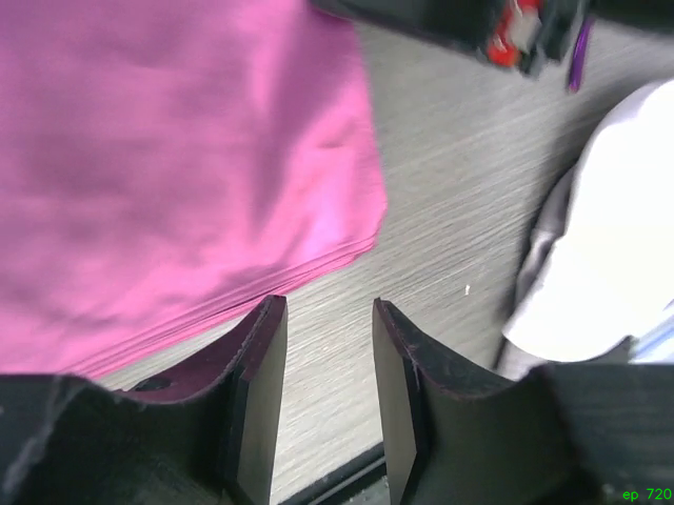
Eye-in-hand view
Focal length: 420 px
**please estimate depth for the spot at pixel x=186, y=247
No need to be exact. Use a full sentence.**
From the viewpoint of this photo, the spot at pixel x=186, y=247 is 19 cm away.

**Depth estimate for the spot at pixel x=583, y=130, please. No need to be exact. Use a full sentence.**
Measured from the camera, the spot at pixel x=583, y=130 is 29 cm away.

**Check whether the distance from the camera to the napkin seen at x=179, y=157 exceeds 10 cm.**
yes

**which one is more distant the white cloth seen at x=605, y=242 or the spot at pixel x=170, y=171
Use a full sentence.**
Between the white cloth seen at x=605, y=242 and the spot at pixel x=170, y=171, the more distant from the lens is the white cloth seen at x=605, y=242.

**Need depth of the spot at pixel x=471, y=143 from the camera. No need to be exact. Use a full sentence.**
The distance from the camera to the spot at pixel x=471, y=143 is 25 cm.

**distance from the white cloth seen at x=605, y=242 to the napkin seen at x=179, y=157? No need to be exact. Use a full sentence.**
Between the white cloth seen at x=605, y=242 and the napkin seen at x=179, y=157, the distance is 28 cm.

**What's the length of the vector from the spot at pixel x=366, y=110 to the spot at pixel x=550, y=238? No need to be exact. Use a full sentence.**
The direct distance between the spot at pixel x=366, y=110 and the spot at pixel x=550, y=238 works out to 17 cm.

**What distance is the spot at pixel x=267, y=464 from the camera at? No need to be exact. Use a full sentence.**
From the viewpoint of this photo, the spot at pixel x=267, y=464 is 11 cm away.

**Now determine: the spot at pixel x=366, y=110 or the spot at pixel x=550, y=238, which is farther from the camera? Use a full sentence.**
Of the two, the spot at pixel x=366, y=110 and the spot at pixel x=550, y=238, the farther is the spot at pixel x=550, y=238.

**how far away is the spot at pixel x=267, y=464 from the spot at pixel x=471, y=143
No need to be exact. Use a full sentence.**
The direct distance between the spot at pixel x=471, y=143 and the spot at pixel x=267, y=464 works out to 21 cm.

